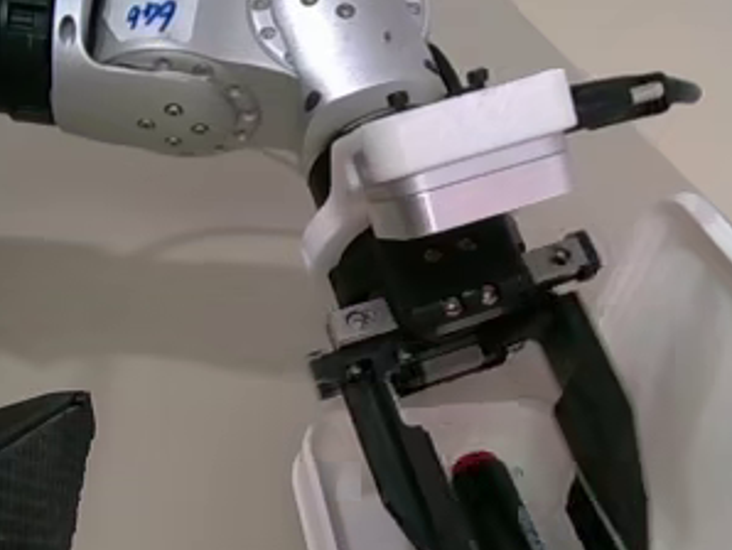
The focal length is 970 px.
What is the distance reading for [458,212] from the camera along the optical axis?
0.753ft

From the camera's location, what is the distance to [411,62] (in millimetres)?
294

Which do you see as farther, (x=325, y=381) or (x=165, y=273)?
(x=165, y=273)

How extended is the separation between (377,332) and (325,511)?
0.053m

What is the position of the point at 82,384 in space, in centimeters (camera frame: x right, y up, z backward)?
(-9.4, -3.6, -32.2)

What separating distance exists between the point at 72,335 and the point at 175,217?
0.084m

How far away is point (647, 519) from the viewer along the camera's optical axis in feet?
0.908

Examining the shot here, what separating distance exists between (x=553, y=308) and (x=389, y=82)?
0.082 m

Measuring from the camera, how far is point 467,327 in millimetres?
280

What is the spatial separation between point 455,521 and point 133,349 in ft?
0.448

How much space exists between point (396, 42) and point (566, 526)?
0.156 m

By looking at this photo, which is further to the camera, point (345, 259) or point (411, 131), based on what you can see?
point (345, 259)

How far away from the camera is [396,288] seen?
27.4 centimetres

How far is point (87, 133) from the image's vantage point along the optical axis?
1.039 ft

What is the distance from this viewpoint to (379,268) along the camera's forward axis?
282 millimetres

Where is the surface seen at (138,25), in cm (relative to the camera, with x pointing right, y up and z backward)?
(-6.8, 7.4, -29.5)

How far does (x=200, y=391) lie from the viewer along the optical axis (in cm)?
32.6

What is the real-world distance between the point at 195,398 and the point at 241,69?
0.108 meters

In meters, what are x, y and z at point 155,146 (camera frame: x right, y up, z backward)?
(-0.068, 0.042, -0.318)

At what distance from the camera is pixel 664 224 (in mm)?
281
